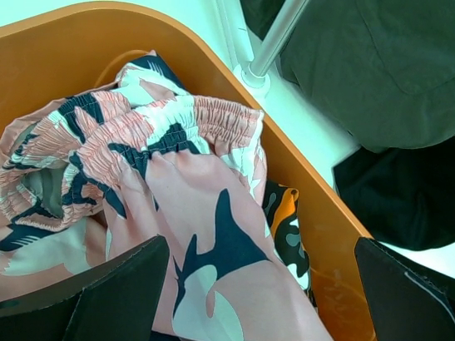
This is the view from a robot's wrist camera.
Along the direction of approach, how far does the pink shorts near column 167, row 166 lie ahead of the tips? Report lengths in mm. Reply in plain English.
Depth-wise, along the approach, the pink shorts near column 167, row 166 lies in front of the fingers by 39 millimeters.

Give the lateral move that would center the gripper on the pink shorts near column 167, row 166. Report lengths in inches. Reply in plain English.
Measured sideways from the fingers, the position of the pink shorts near column 167, row 166 is 2.0 inches left.

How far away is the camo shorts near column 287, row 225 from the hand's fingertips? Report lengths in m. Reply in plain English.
Straight-line range from the fingertips to the camo shorts near column 287, row 225: 0.108 meters.

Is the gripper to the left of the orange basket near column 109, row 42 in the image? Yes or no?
No.

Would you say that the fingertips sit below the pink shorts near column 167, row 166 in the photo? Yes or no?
Yes.

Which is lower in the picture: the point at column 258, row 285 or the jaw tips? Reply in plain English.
The point at column 258, row 285 is lower in the picture.

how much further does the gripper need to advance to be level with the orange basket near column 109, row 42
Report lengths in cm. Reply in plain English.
Only counting the approach direction, the orange basket near column 109, row 42 is forward of the fingertip plane by 19.6 centimeters.

